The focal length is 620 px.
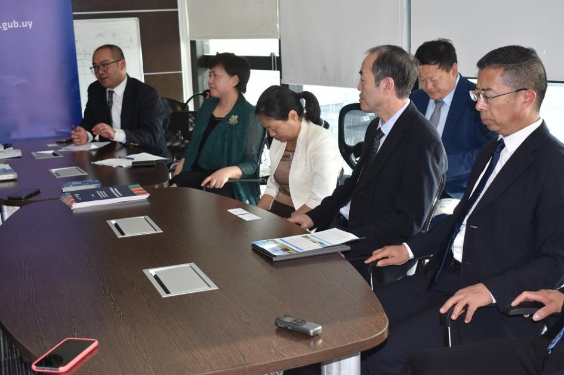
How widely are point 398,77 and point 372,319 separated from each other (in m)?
1.33

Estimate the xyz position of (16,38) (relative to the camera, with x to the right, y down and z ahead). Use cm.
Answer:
(-218, -122, 508)

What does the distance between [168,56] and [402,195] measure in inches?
192

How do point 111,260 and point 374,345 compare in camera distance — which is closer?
point 374,345

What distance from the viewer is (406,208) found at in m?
2.47

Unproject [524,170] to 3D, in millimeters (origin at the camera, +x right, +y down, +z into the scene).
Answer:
(786, -54, 2002)

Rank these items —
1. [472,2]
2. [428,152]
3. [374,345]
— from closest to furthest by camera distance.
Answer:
[374,345] < [428,152] < [472,2]

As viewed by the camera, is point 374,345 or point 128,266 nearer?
point 374,345

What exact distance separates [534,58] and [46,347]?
1705 millimetres

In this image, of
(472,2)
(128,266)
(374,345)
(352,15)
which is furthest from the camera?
(352,15)

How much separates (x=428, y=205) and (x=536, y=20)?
4.67ft

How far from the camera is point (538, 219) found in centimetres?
195

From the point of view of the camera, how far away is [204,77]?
23.1 feet

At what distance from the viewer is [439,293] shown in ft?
7.47

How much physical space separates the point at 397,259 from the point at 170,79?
16.5 ft

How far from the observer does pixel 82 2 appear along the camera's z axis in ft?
20.8

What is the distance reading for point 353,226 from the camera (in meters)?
2.71

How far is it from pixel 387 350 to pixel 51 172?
233cm

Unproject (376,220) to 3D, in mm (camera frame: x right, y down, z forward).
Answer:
(385, 136, 2523)

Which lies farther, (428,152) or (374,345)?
(428,152)

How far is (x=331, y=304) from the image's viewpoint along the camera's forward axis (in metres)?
1.66

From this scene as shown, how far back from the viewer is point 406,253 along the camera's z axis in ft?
7.70

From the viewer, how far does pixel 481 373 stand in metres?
1.70
